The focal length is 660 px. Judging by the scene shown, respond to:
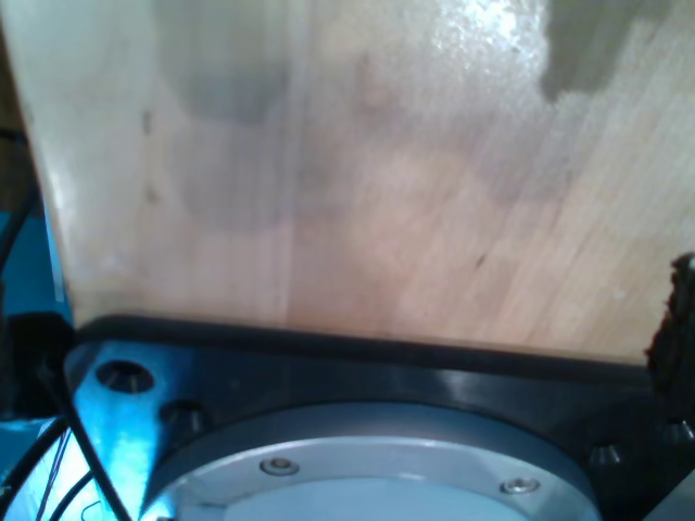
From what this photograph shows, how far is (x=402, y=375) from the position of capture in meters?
0.136

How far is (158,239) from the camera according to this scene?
0.387 ft

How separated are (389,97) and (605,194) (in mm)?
40

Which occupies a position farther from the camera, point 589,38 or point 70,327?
point 70,327

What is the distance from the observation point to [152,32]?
9.1cm

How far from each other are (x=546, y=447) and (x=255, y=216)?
0.085 m

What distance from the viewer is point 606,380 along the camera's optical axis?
0.138 metres

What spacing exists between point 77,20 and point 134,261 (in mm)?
45

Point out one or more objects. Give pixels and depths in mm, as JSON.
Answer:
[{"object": "black mounting plate", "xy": [358, 369], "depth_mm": 135}]

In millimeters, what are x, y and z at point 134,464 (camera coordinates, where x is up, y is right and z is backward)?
(-48, -50, -160)

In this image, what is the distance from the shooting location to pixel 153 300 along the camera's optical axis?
0.424ft

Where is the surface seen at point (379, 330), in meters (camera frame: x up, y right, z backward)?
(-0.013, 0.007, -0.134)

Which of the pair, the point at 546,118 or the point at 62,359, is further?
the point at 62,359

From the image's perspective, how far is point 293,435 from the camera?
0.445 feet

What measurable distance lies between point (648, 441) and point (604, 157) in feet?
0.259

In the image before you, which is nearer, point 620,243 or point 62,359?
point 620,243

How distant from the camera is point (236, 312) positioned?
131mm

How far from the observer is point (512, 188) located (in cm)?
10.9
